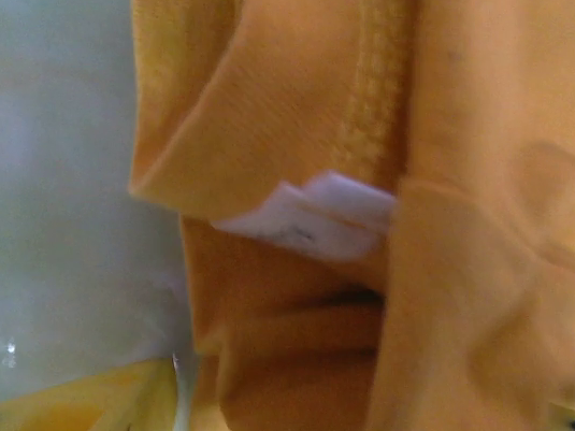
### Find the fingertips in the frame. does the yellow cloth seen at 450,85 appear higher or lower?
higher

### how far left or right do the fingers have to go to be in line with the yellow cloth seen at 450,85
right: 2.3 centimeters

